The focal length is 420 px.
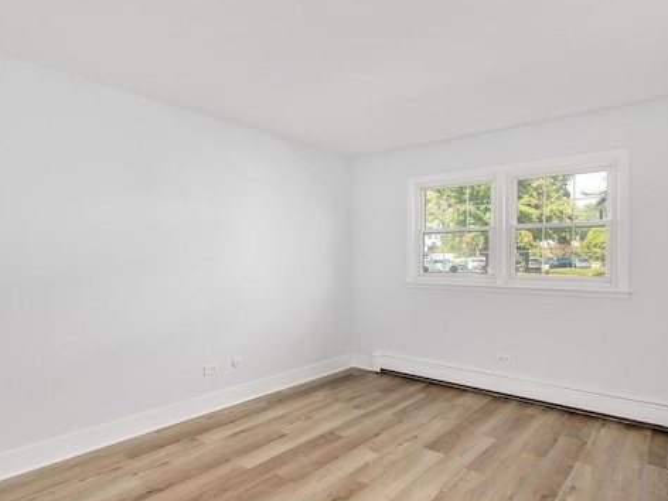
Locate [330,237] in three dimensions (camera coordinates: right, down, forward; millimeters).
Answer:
(-64, -153, 5005)

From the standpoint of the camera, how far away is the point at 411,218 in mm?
4878

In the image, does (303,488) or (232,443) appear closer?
(303,488)

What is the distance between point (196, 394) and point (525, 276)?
3.26 meters

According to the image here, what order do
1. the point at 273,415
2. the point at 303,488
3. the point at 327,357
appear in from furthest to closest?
the point at 327,357, the point at 273,415, the point at 303,488

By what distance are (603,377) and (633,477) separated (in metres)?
1.16

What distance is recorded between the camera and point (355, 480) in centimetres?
252

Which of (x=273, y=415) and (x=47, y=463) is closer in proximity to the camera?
(x=47, y=463)

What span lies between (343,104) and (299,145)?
123 cm

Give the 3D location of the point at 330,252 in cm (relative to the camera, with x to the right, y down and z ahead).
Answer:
(-6, 3, 499)

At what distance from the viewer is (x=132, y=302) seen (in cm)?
302

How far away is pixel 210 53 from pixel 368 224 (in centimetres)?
304

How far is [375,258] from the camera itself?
512 cm

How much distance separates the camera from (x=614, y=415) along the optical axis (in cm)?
367

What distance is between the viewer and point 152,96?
317cm

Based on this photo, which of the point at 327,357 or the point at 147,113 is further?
the point at 327,357

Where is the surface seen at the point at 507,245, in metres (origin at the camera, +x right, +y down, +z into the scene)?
(1.68, -0.04, 4.30)

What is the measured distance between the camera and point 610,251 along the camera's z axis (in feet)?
12.5

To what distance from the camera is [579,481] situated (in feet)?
8.67

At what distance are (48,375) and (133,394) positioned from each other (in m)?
0.63

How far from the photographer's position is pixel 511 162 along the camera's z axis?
424 cm

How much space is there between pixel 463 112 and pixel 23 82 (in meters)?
3.33

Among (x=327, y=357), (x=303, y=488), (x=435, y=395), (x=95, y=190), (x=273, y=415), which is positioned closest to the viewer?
(x=303, y=488)
